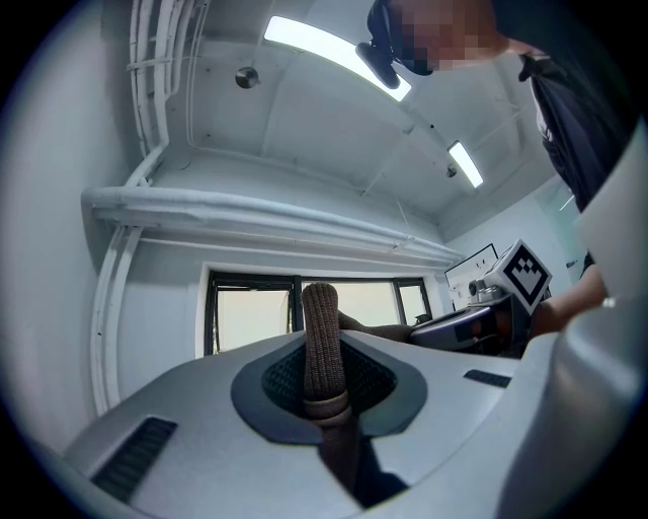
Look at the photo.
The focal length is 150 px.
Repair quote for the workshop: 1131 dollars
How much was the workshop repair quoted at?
1131 dollars
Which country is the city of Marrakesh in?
Marrakesh is in Morocco.
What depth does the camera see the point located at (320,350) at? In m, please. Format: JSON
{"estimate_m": 0.09}
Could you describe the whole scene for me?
This is a fisheye view of a pale room with pipes along the walls, bright ceiling lights and dark-framed windows. In front is a smooth grey surface with a dark-rimmed opening, and a brown ribbed object stands up in front of it. On the right, a person in dark clothing wears something dark on their head and has a device with a black-and-white marker by their arm.
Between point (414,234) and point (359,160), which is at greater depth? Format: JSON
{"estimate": "point (414,234)"}
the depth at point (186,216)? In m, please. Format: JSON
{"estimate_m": 0.88}
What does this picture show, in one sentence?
It shows a wide-angle view of a person in a white room with a marker-bearing device at their arm, beside a smooth grey surface with a brown ribbed item at its opening.
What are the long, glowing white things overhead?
They are ceiling lights.
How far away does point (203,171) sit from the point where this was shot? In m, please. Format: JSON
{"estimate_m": 1.28}
